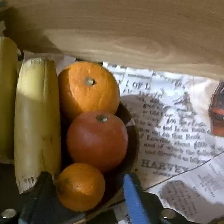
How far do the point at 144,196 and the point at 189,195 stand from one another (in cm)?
8.2

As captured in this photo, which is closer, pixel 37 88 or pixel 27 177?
pixel 27 177

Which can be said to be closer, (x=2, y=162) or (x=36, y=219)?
(x=36, y=219)

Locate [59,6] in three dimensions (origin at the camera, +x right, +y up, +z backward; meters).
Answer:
(-0.069, 0.153, -0.237)

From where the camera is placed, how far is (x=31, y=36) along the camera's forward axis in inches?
11.07

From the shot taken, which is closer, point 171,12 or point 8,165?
point 8,165

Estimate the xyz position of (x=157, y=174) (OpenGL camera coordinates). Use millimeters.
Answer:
(42, -55, -162)

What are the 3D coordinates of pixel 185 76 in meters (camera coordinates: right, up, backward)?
(0.102, 0.050, -0.249)

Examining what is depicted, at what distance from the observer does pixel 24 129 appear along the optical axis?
13.0 cm

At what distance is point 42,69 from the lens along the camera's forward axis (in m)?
0.150

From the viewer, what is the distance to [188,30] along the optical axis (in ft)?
0.697

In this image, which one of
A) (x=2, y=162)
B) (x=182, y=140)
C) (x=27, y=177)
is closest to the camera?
(x=27, y=177)

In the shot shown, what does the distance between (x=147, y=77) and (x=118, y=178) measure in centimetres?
16.4

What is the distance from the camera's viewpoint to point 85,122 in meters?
0.141

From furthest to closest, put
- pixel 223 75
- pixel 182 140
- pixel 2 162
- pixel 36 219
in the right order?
1. pixel 223 75
2. pixel 182 140
3. pixel 2 162
4. pixel 36 219

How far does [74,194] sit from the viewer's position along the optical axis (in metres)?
0.110

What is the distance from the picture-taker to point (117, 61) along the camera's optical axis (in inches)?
10.75

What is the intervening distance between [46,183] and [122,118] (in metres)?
0.113

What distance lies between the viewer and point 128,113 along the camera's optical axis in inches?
7.71

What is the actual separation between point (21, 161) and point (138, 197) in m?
0.086

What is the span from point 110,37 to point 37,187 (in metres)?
0.220

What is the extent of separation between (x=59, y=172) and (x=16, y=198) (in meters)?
0.046

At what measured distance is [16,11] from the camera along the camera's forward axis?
25.3cm
